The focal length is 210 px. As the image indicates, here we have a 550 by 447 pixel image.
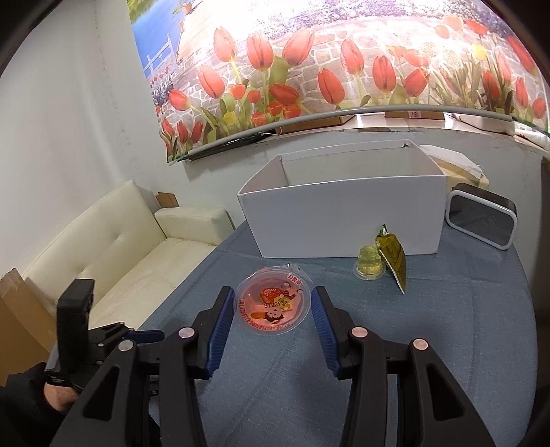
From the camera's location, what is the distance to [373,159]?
1.201 ft

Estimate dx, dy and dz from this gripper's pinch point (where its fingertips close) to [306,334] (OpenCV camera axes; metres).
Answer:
(0.039, 0.072, 0.088)

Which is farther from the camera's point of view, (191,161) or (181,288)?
(191,161)

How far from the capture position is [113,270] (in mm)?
961

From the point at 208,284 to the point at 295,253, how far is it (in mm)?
154

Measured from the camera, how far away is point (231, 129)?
60.9 cm

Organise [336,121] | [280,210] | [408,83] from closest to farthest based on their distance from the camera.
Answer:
1. [280,210]
2. [408,83]
3. [336,121]

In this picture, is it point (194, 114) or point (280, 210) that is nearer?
point (280, 210)

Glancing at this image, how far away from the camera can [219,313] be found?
0.298ft

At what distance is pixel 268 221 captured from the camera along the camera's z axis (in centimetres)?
30.2

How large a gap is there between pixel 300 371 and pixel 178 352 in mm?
167

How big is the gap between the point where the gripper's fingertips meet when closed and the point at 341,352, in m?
0.068

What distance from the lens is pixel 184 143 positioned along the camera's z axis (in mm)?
726

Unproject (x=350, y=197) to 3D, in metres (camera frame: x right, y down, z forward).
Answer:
(0.093, -0.047, 0.235)

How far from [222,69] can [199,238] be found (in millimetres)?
787

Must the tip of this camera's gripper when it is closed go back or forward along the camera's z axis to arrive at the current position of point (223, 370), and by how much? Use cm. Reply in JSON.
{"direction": "forward", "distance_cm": 7.4}

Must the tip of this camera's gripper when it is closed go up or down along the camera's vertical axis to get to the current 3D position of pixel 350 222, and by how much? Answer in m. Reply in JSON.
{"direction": "up", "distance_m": 0.056}

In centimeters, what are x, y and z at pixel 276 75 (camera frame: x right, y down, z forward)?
(1.5, -43.5, 44.6)

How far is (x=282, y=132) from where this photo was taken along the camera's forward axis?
2.074ft

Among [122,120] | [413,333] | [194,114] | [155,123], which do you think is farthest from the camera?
[122,120]

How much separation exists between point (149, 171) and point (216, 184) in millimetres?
612

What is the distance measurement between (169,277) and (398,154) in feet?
3.070

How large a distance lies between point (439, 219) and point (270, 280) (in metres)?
0.232

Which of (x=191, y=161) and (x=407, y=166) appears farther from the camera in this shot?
(x=191, y=161)

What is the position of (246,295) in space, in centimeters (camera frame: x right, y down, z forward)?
(-1.4, 3.3, 11.8)

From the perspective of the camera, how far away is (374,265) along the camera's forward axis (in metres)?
0.246

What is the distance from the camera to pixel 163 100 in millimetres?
642
